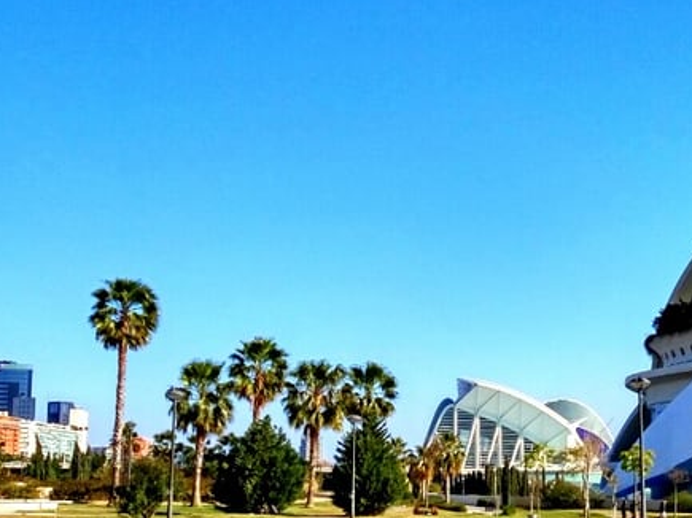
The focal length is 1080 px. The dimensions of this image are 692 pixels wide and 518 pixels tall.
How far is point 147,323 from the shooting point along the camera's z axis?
5329 cm

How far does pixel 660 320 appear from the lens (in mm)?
75179

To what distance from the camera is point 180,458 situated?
72.1 meters

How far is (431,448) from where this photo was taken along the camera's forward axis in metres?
71.5

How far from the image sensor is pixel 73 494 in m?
64.4

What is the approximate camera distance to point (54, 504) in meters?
44.6

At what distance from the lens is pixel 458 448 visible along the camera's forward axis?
75329 millimetres

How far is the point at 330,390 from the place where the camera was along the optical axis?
5690 centimetres

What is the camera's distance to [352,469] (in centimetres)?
4460
